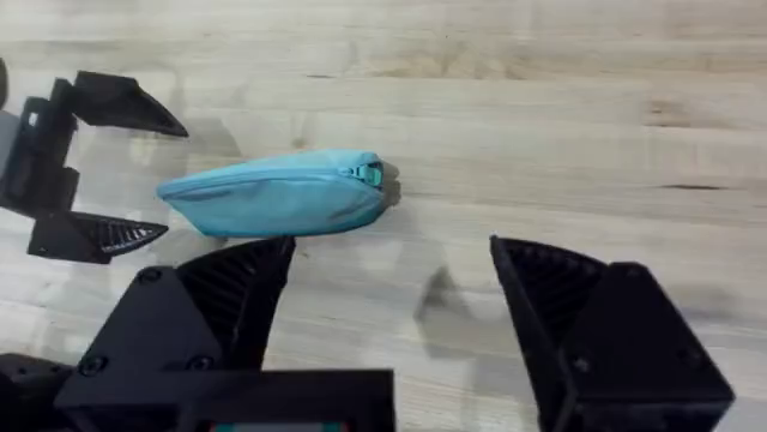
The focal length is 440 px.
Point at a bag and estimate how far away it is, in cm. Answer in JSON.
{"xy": [305, 193], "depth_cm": 41.8}
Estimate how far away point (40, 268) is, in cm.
56.1
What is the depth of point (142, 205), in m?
0.544
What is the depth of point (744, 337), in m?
0.377
